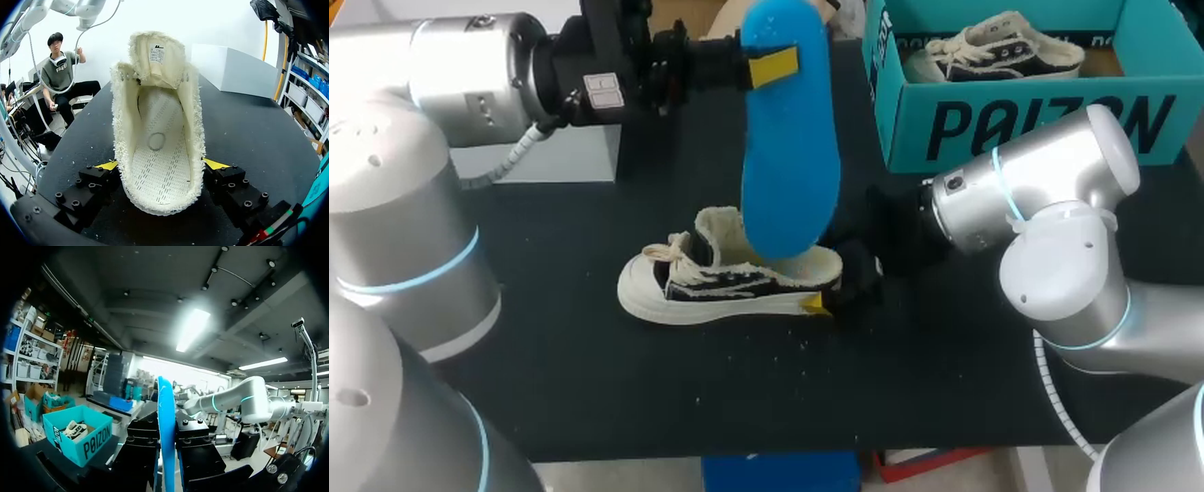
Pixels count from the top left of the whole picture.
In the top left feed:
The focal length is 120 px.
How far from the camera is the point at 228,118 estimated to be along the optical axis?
20.8 cm

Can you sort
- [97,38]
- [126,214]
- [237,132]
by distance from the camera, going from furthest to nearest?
[97,38]
[237,132]
[126,214]

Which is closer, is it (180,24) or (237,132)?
(237,132)

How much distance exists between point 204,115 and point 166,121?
8.9 centimetres

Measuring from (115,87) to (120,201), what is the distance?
112 millimetres

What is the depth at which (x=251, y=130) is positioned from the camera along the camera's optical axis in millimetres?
178

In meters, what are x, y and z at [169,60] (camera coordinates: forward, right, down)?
(0.133, 0.006, -0.081)

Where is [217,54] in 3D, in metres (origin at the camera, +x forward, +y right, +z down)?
(0.295, 0.173, -0.222)

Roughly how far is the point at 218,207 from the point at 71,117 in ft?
4.401

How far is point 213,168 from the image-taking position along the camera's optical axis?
7.9 centimetres

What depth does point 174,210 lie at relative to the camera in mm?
66

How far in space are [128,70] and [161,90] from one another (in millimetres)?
79

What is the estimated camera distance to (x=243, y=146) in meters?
0.150

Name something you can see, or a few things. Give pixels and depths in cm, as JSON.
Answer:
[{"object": "shoe", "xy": [157, 144], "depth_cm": 14.0}]

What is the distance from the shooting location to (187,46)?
3.911 feet

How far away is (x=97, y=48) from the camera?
1079 mm

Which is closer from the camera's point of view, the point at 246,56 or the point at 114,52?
the point at 246,56

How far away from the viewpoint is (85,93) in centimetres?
109.8
